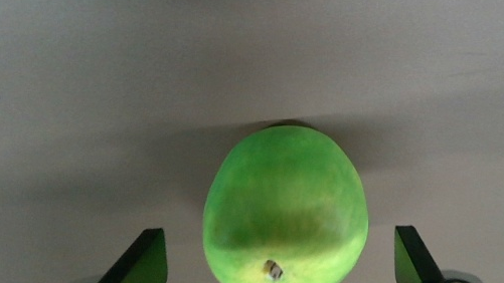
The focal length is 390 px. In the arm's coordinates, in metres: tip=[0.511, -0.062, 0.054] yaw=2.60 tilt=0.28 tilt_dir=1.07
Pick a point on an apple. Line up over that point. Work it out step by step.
Apple: pixel (285, 218)
Going straight down, the gripper lands at: (280, 234)
Gap right in the picture ≈ 0.003 m
Gap up in the picture ≈ 0.007 m
Picture right, in the arm's axes = (cos(yaw), sin(yaw)) = (cos(2.60), sin(2.60)) = (-0.857, 0.516)
Picture up, in the arm's axes = (-sin(yaw), cos(yaw)) = (-0.516, -0.857)
Move = gap right * picture right + gap up * picture up = 0.003 * (-0.857, 0.516) + 0.007 * (-0.516, -0.857) = (-0.006, -0.004) m
New position = tip + move = (0.511, -0.062) + (-0.006, -0.004) = (0.505, -0.066) m
Length of the move = sqrt((-0.006)^2 + (-0.004)^2) = 0.007 m
Already lined up (within 0.02 m)? 0.007 < 0.02, so yes
